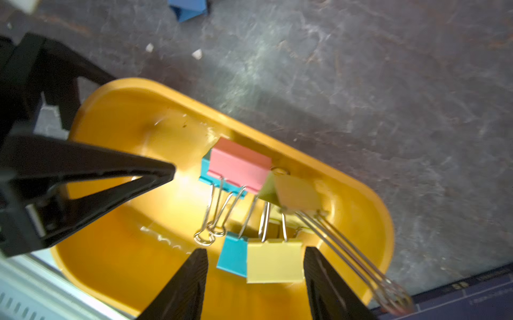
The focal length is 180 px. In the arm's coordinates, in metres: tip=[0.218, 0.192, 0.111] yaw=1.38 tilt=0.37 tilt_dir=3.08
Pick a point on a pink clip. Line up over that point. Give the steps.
Pink clip: pixel (237, 163)
Spot straight below the gripper: (258, 199)
Offset right in the picture ≈ -0.017 m
Offset up in the picture ≈ 0.041 m
Picture right, in the arm's axes = (cos(yaw), sin(yaw)) = (cos(1.38), sin(1.38)) = (0.190, 0.982)
Picture up, in the arm's axes = (-sin(yaw), cos(yaw)) = (-0.982, 0.190)
Move = offset right * picture right + offset up * picture up = -0.017 * (0.190, 0.982) + 0.041 * (-0.982, 0.190) = (-0.043, -0.009) m
Target = tip + move = (0.218, 0.192) + (-0.043, -0.009) = (0.175, 0.183) m
Length of the move = sqrt((-0.043)^2 + (-0.009)^2) = 0.044 m
Lined up before the move (within 0.02 m)? 0.044 >= 0.02, so no
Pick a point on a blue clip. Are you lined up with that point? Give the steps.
Blue clip: pixel (227, 189)
Spot straight below the gripper: (258, 199)
Offset right in the picture ≈ -0.033 m
Offset up in the picture ≈ 0.011 m
Picture right, in the arm's axes = (cos(yaw), sin(yaw)) = (cos(1.38), sin(1.38)) = (0.190, 0.982)
Picture up, in the arm's axes = (-sin(yaw), cos(yaw)) = (-0.982, 0.190)
Move = offset right * picture right + offset up * picture up = -0.033 * (0.190, 0.982) + 0.011 * (-0.982, 0.190) = (-0.017, -0.030) m
Target = tip + move = (0.218, 0.192) + (-0.017, -0.030) = (0.201, 0.162) m
Length of the move = sqrt((-0.017)^2 + (-0.030)^2) = 0.034 m
Lined up (within 0.02 m)? 0.034 >= 0.02, so no
